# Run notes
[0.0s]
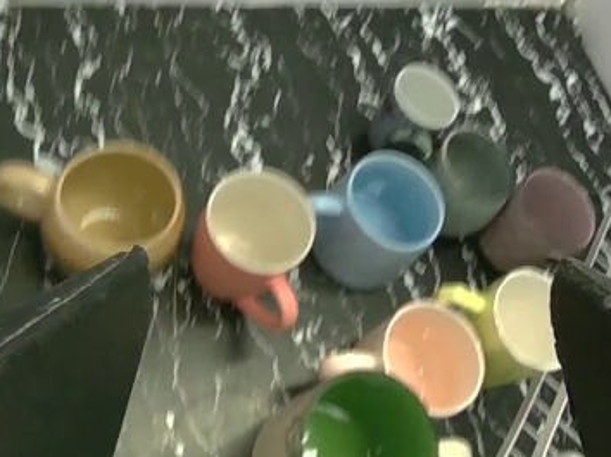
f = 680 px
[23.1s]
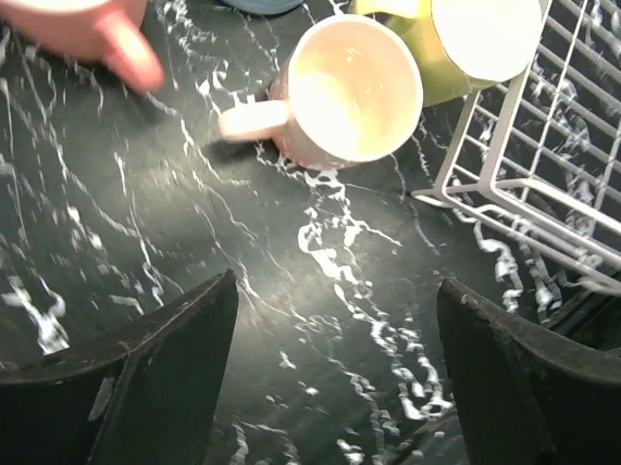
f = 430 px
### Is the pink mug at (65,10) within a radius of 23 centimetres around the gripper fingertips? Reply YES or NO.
YES

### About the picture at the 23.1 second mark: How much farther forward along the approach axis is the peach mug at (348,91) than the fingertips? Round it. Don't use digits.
Eighteen centimetres

